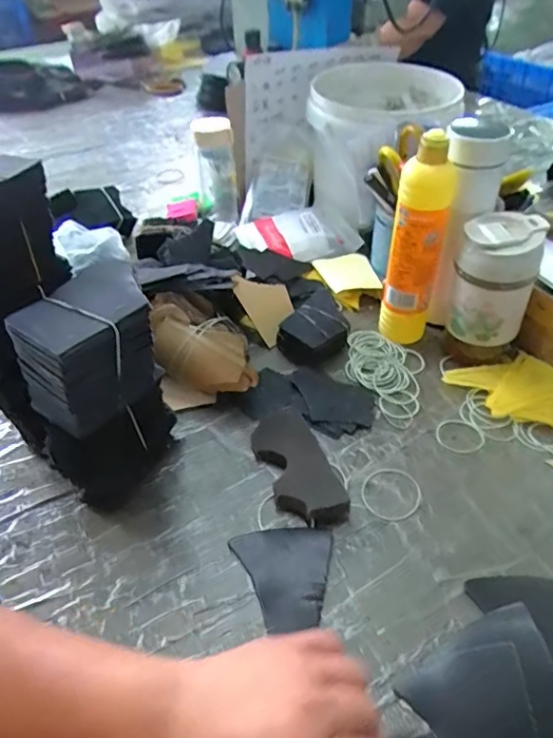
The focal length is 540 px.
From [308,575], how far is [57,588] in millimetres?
199

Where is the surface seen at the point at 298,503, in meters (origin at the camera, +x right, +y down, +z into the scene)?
(0.019, 0.116, 0.469)

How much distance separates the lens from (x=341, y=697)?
0.29 meters

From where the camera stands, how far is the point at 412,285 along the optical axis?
59.3 cm

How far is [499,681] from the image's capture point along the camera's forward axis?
36.4cm

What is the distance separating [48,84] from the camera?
1214 mm

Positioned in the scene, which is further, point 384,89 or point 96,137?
point 96,137

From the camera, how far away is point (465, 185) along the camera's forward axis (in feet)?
1.77

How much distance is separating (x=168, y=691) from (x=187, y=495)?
21.7 centimetres

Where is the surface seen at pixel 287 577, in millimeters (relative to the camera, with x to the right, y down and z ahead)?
(9, 165, 430)

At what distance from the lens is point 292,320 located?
2.042ft

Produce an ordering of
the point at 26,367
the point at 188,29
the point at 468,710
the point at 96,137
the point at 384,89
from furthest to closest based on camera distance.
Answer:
the point at 188,29
the point at 96,137
the point at 384,89
the point at 26,367
the point at 468,710

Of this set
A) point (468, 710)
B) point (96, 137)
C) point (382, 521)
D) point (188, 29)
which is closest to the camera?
point (468, 710)

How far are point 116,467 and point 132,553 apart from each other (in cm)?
8.1

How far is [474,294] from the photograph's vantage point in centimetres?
55.4

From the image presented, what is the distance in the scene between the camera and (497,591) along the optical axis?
0.42 metres

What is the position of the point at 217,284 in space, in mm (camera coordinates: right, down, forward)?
(-62, -88, 569)

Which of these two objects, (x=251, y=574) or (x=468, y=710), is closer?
(x=468, y=710)

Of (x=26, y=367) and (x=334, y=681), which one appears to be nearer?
(x=334, y=681)

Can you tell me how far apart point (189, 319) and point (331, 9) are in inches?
23.35

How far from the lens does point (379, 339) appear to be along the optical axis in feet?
2.11

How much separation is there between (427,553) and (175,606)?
208 mm

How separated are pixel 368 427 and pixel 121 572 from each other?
0.27 m
